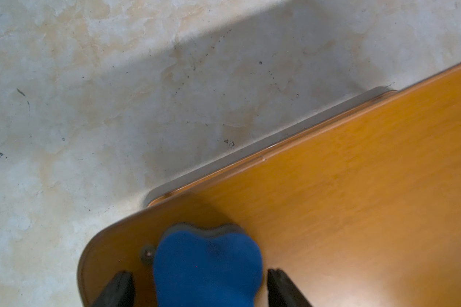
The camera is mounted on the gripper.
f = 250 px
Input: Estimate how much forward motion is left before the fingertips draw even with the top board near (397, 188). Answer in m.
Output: 0.026
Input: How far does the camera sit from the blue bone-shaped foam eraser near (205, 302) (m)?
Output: 0.080
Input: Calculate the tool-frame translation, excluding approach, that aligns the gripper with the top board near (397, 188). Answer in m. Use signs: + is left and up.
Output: -0.086, +0.022
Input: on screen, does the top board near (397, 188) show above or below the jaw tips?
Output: above
